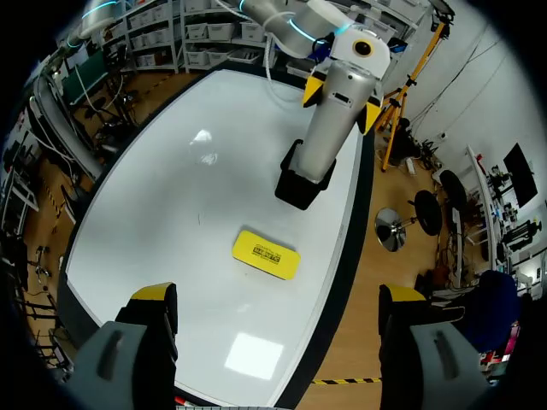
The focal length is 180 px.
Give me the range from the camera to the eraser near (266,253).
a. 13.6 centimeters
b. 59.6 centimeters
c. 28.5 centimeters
c

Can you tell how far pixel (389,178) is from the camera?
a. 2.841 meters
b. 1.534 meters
b

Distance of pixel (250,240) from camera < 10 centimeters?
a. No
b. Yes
a

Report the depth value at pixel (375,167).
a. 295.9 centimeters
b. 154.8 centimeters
b

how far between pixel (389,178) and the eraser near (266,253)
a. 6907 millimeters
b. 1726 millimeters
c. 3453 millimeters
b

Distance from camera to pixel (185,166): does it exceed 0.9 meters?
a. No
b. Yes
a

